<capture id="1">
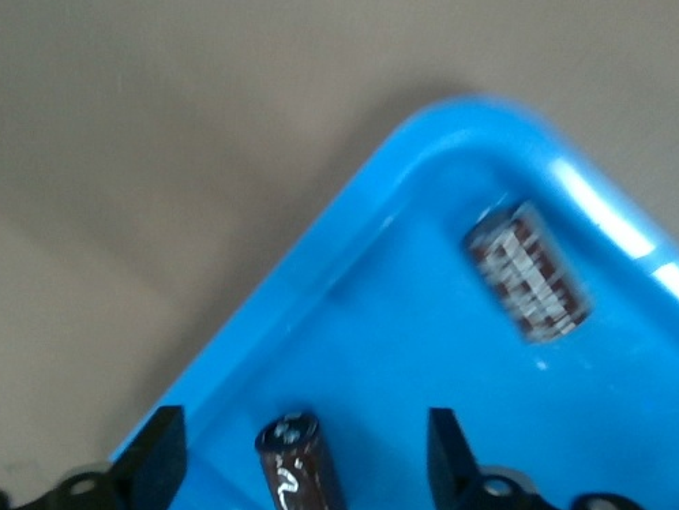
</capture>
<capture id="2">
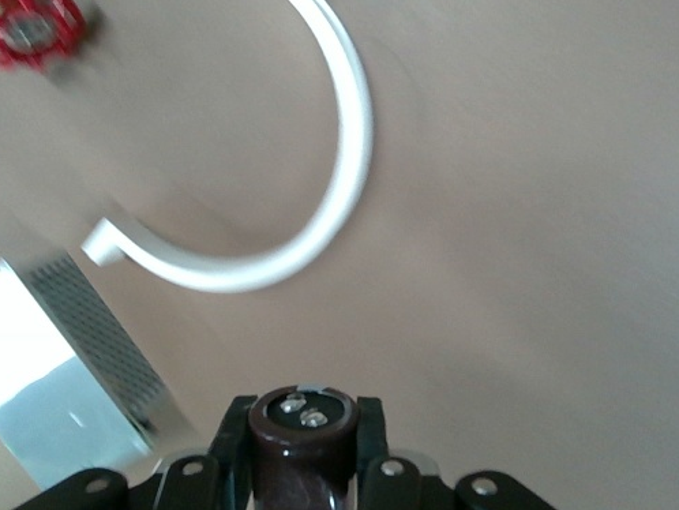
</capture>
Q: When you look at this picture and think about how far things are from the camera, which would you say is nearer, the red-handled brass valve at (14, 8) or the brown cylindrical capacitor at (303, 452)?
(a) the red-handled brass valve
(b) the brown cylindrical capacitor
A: (b)
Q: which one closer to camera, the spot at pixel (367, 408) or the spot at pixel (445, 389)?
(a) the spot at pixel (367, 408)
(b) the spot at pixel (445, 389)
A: (a)
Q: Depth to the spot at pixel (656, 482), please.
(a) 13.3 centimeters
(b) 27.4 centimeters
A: (b)
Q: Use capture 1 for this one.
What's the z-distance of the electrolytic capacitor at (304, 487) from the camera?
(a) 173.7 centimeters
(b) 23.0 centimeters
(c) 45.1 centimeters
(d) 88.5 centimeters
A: (b)
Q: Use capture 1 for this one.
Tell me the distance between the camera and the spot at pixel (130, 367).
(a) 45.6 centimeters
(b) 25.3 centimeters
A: (b)
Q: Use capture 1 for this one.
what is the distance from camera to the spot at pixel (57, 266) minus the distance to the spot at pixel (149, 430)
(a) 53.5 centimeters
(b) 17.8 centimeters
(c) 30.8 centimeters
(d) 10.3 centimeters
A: (d)
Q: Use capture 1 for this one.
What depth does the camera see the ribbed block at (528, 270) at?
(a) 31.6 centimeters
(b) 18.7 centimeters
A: (b)
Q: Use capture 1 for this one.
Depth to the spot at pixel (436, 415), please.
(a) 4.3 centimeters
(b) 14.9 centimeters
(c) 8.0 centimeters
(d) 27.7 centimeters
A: (b)
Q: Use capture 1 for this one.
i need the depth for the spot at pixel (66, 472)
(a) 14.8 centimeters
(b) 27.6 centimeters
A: (b)
